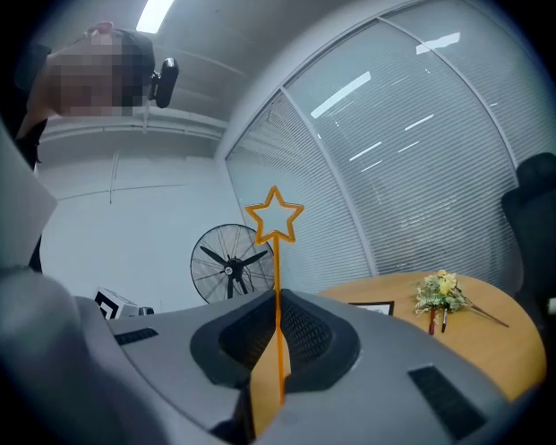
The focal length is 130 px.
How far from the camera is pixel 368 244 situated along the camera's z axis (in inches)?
28.68

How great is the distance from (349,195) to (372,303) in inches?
23.68

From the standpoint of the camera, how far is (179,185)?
53.07 inches

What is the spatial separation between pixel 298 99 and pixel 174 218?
1596 millimetres

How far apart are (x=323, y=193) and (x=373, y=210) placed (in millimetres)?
339

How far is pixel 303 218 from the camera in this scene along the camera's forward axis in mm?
1016

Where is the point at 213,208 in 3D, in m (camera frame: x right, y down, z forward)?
(-0.764, -0.171, 1.512)

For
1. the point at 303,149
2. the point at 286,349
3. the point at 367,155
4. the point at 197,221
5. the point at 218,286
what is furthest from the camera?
the point at 197,221

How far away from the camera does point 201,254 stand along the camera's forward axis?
3.486 ft

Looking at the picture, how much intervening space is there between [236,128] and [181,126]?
666 mm

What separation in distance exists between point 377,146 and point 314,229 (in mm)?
674

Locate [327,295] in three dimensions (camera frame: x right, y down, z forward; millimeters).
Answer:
(285, 425, 699)

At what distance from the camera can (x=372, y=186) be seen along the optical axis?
67.8 centimetres

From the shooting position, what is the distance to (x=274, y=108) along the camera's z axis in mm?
1024

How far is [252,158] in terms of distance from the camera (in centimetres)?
130.3

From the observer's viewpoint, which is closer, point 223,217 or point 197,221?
point 197,221

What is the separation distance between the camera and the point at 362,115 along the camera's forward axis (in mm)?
616

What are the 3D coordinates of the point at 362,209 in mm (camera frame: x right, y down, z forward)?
(508, -82, 738)

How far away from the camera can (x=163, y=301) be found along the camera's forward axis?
889 mm

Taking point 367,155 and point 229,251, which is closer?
point 367,155

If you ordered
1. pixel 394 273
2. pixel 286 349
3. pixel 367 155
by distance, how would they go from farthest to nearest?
pixel 367 155 → pixel 394 273 → pixel 286 349

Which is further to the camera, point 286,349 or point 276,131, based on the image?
point 276,131

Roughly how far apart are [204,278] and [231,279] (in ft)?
0.806
